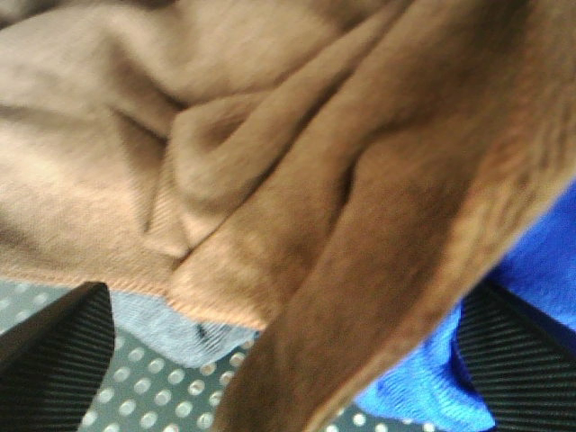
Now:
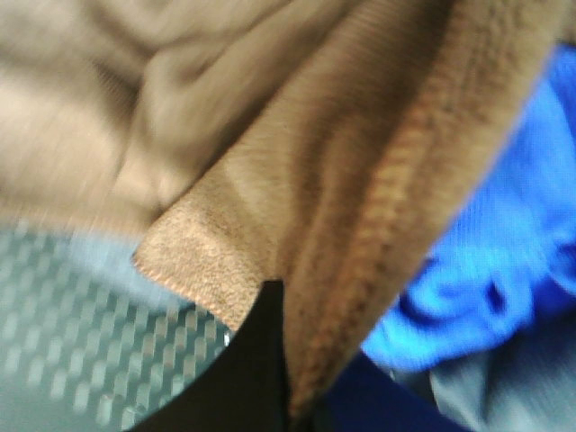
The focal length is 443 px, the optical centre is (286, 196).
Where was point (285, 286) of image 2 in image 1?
on the gripper
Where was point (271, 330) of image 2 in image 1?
on the gripper
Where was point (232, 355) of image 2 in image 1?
on the gripper
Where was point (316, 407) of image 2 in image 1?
on the gripper
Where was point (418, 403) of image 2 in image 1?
on the gripper
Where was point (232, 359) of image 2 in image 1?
on the gripper
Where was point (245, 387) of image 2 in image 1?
on the gripper
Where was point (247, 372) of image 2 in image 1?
on the gripper
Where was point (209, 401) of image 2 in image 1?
on the gripper
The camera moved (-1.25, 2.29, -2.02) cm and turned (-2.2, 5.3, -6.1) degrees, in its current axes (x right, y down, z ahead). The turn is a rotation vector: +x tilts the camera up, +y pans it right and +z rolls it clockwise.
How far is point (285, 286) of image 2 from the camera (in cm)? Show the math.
Match in image 1: it moves with the camera, so can't triangulate
Depth by eye ≈ 11.1 cm
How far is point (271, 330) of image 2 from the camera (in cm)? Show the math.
Match in image 1: it moves with the camera, so can't triangulate
Depth by eye ≈ 8.9 cm
